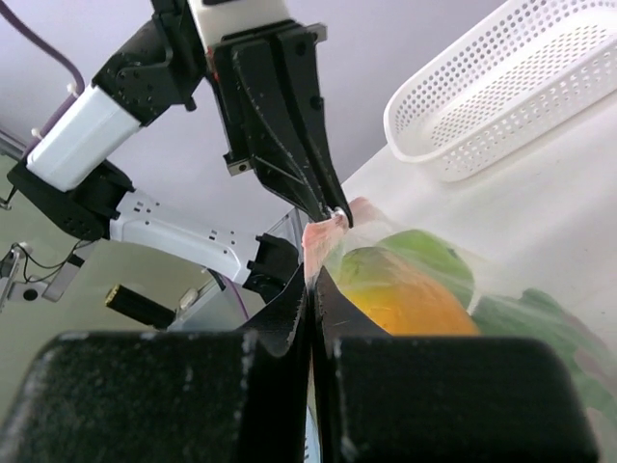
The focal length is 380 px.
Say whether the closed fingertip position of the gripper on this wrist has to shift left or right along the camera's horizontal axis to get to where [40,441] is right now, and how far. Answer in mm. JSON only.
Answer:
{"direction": "left", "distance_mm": 20}

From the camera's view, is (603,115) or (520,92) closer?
(603,115)

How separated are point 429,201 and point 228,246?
0.309 metres

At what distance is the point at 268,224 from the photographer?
0.888 metres

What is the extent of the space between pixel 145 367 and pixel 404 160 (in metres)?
0.533

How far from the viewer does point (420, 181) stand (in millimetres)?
621

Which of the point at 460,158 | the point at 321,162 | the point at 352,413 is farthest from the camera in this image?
the point at 460,158

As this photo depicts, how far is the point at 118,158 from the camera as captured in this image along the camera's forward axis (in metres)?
0.748

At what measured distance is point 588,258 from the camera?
0.372 metres

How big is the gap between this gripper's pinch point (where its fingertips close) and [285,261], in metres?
0.410

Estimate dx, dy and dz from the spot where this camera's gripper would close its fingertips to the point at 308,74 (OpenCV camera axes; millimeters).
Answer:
(-2, -118, 91)

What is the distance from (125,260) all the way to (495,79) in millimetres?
1046

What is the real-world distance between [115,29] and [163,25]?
436mm

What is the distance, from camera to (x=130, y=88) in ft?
1.055

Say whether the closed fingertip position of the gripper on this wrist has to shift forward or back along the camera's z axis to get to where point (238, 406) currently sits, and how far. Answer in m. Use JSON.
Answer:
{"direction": "back", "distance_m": 0.116}

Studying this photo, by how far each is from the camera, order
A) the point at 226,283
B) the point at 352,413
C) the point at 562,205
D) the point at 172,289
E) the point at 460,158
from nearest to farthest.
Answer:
the point at 352,413 → the point at 562,205 → the point at 460,158 → the point at 226,283 → the point at 172,289

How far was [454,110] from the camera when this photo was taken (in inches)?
25.67

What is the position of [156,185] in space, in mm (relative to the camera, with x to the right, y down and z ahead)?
(-330, -102, 793)

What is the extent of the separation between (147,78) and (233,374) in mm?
340

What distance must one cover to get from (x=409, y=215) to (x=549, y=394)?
58.1 centimetres

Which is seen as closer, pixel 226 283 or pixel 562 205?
pixel 562 205

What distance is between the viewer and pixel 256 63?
0.742 feet

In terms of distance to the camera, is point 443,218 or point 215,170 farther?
point 215,170

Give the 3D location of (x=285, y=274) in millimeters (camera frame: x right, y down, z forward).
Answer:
(-39, 59, 547)

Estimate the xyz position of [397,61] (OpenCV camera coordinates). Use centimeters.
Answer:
(16.1, -32.7, 71.1)

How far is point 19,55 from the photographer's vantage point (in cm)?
63.1

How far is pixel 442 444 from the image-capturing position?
0.029 metres
